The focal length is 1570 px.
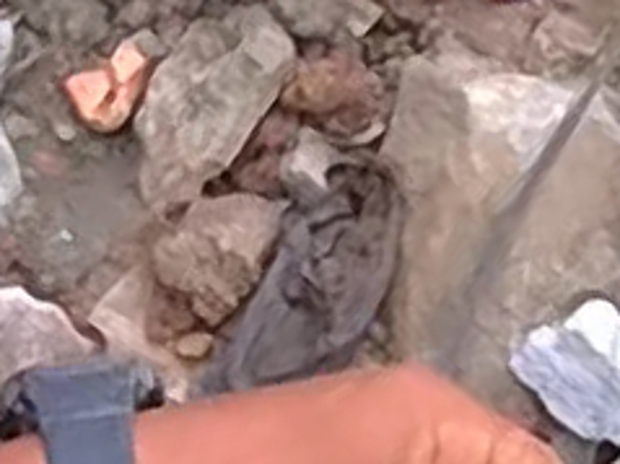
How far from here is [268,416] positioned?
0.414m

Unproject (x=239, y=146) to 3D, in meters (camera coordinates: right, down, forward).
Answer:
(-0.042, -0.051, 0.928)

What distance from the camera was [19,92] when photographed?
0.962 metres

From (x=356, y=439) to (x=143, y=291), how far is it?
53.4 centimetres

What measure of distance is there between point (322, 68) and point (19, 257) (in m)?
0.215

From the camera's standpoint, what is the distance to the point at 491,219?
2.848 ft

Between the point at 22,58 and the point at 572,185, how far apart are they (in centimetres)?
34.0

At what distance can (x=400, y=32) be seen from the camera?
0.936 meters

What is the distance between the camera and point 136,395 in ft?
1.376

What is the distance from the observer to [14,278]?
0.936 metres

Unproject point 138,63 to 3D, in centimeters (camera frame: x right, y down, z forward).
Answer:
(-10.2, -10.1, 93.4)

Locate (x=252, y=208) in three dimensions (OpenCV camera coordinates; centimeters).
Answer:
(-3.4, -1.4, 93.9)

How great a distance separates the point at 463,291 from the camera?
87.6 centimetres

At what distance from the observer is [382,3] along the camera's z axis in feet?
3.076

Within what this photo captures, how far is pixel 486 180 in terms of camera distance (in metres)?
0.857
